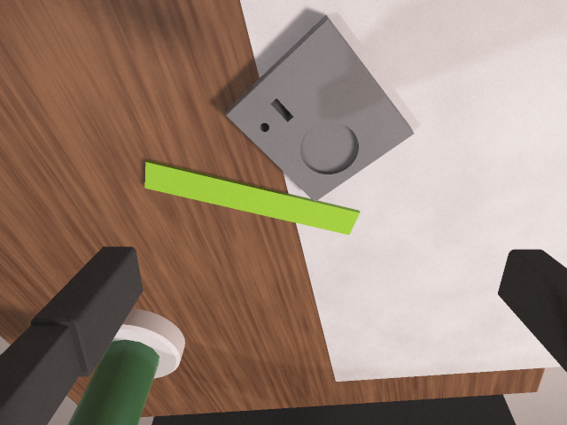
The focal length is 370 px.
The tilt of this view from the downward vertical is 37 deg.
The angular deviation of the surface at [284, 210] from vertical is 90 deg.
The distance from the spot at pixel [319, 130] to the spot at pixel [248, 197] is 3 inches.
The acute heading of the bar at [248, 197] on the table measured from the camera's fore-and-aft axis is 80 deg.
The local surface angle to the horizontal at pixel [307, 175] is 0 deg.
